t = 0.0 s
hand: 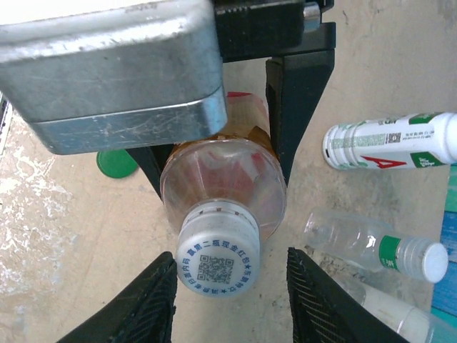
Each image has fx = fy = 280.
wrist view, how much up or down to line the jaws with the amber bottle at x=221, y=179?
1 cm up
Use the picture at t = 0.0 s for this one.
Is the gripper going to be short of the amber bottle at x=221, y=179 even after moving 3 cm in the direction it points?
Yes
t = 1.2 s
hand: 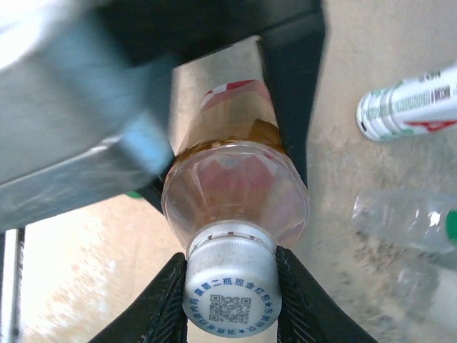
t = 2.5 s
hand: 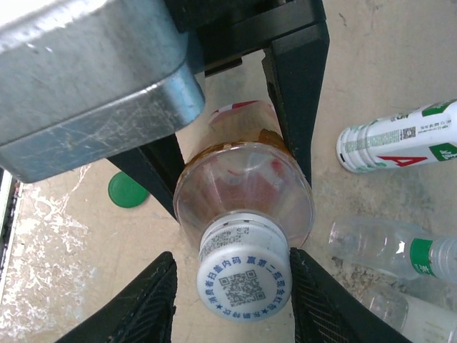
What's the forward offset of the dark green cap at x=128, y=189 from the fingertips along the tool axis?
18 cm
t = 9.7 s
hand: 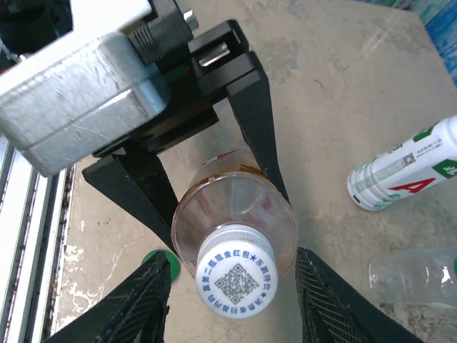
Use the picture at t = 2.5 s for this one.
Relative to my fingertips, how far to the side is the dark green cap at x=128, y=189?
11 cm left
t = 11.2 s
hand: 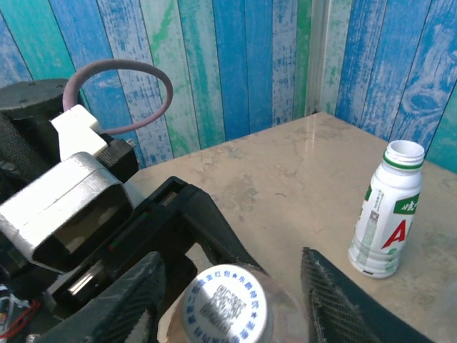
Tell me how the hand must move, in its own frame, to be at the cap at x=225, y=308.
0 cm left; 1 cm down; 1 cm back
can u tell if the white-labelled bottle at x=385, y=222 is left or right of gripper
Right
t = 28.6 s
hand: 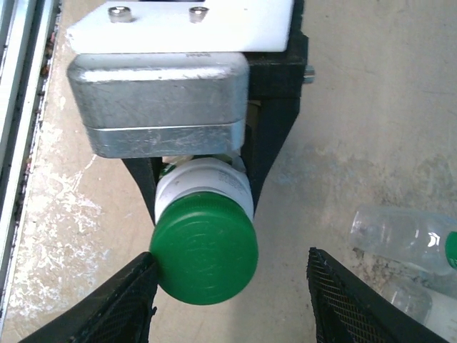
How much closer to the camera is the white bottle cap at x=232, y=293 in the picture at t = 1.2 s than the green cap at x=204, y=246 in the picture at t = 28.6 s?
2 cm
